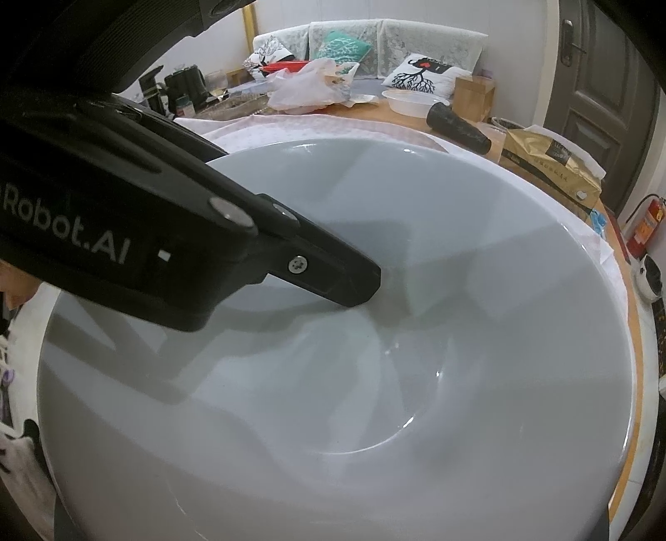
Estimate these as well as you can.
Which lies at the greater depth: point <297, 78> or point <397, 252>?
Point <297, 78>.

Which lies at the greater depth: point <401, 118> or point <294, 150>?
Point <401, 118>.

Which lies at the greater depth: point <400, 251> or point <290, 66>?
Point <290, 66>.

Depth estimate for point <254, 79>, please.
1609 millimeters.

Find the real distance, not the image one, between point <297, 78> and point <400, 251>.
461 millimeters.

